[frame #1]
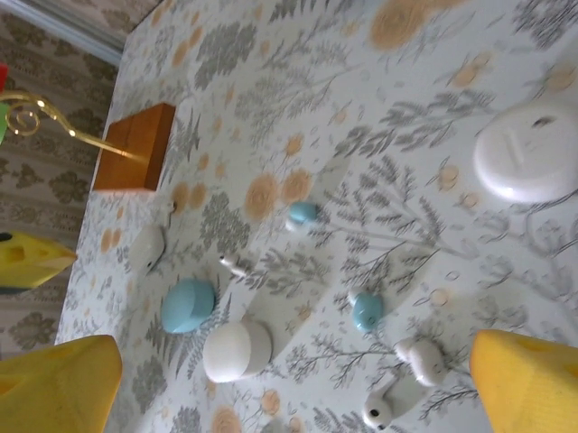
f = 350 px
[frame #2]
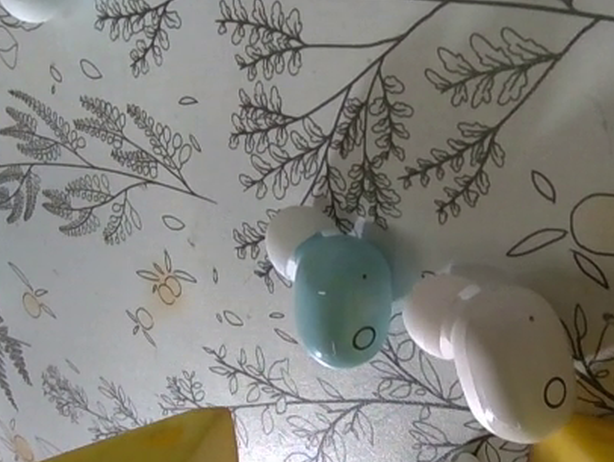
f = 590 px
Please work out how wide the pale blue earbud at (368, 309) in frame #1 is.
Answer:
About 1.9 cm.
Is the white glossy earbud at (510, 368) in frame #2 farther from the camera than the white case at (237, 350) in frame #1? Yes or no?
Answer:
No.
